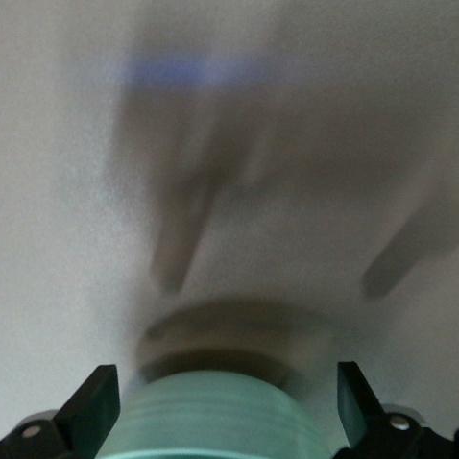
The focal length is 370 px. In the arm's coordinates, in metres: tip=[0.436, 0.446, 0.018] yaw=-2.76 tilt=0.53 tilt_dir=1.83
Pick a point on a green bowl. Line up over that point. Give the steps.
Green bowl: at (195, 415)
Spot straight below the gripper: (234, 326)
Gap right in the image ≈ -0.013 m
Gap up in the image ≈ -0.008 m
Image right, in the arm's axes = (cos(yaw), sin(yaw)) = (cos(-2.76), sin(-2.76)) = (-0.928, -0.372)
Image up, in the arm's axes = (-sin(yaw), cos(yaw)) = (0.372, -0.928)
Move = gap right × image right + gap up × image up = -0.013 × (-0.928, -0.372) + (-0.008) × (0.372, -0.928) = (0.009, 0.012) m
Goal = tip + move = (0.436, 0.446) + (0.009, 0.012) = (0.445, 0.458) m
Length of the move = √(0.009² + 0.012²) = 0.015 m
Lined up to begin with (within 0.02 m)? 0.015 < 0.02, so yes
